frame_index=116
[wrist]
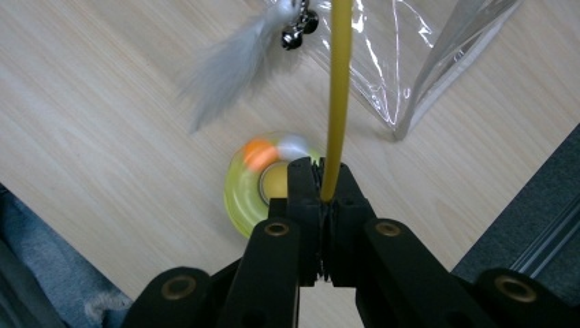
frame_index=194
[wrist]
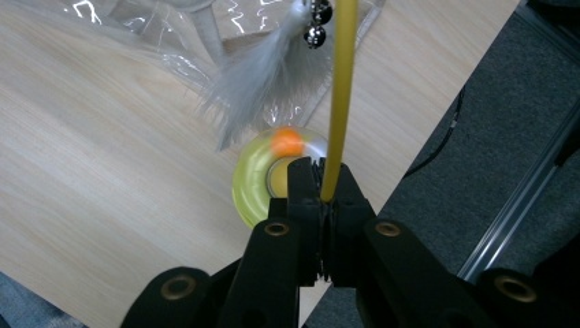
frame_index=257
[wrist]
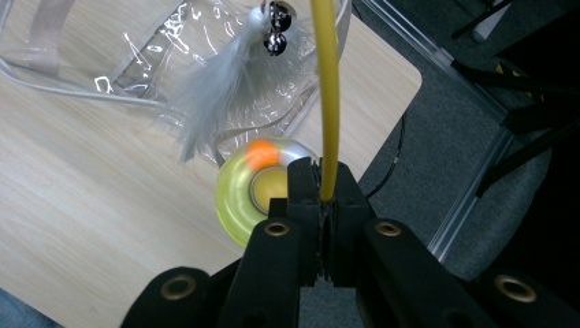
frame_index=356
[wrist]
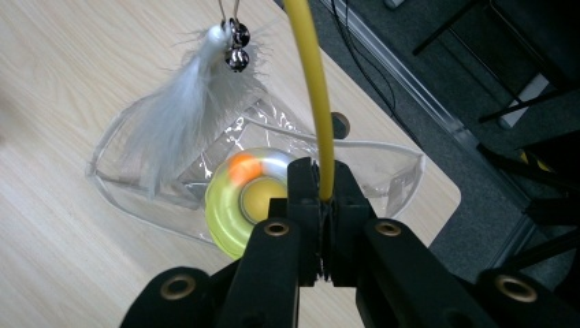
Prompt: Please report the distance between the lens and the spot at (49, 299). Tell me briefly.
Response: Estimated at 14.9 inches.

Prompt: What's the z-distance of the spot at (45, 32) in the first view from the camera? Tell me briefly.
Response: Somewhere near 10.1 inches.

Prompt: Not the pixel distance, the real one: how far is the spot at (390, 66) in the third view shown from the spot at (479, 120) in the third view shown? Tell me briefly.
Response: Estimated: 39.5 inches.

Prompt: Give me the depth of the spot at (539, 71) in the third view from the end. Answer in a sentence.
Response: The depth is 40.3 inches.

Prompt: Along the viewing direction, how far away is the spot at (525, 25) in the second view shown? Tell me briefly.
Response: Close to 40.3 inches.

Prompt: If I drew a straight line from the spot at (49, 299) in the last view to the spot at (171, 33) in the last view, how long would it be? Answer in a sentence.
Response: The distance is about 16.1 inches.

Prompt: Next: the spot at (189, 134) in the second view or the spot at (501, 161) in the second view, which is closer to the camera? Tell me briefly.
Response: The spot at (189, 134) in the second view.

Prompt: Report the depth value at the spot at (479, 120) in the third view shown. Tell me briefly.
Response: Somewhere near 49.6 inches.

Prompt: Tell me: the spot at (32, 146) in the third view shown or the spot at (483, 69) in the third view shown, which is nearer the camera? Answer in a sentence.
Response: The closer one is the spot at (32, 146) in the third view shown.

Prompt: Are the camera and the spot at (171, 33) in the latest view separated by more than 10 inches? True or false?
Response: true

